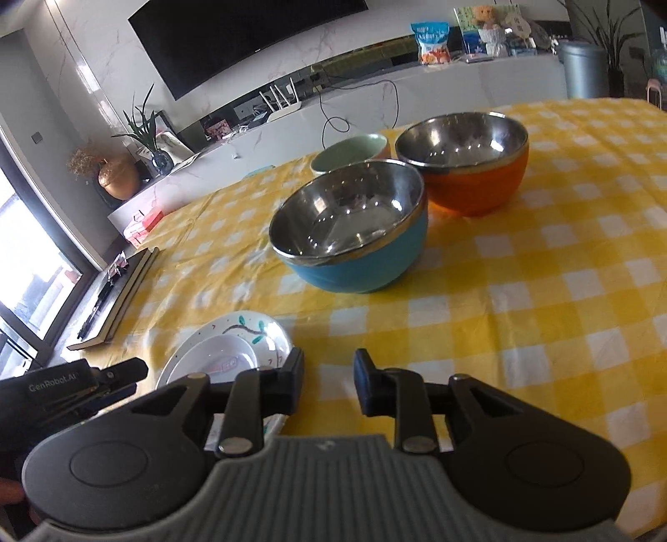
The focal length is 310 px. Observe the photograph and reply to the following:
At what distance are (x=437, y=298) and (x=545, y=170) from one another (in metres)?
0.212

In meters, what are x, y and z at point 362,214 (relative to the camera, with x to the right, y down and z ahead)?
(0.028, -0.056, 0.256)

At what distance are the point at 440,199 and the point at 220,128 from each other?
1.853 meters

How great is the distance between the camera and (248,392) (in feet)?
0.259

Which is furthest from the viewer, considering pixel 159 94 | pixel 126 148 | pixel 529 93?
pixel 126 148

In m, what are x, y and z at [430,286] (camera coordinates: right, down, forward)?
(0.077, 0.004, 0.231)

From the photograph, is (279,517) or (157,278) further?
(157,278)

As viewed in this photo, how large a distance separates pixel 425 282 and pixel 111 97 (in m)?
2.355

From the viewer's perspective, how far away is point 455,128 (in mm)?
269

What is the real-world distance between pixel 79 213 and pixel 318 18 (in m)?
2.155

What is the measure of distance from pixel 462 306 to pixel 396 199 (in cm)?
10.0

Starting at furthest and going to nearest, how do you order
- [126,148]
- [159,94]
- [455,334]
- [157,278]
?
[126,148] → [159,94] → [157,278] → [455,334]

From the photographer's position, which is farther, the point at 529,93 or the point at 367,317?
the point at 529,93

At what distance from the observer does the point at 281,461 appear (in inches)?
2.00

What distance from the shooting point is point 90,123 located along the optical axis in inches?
63.36

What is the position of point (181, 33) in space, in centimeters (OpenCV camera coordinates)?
(-79.6, -134.6, 114.7)

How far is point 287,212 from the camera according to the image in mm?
261

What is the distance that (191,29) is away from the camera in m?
1.137

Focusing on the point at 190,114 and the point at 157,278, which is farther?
the point at 190,114

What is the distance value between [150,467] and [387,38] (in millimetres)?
1769

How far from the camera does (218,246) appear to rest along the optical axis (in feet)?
1.387

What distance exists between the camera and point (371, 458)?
0.172ft

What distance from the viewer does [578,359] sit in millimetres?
142
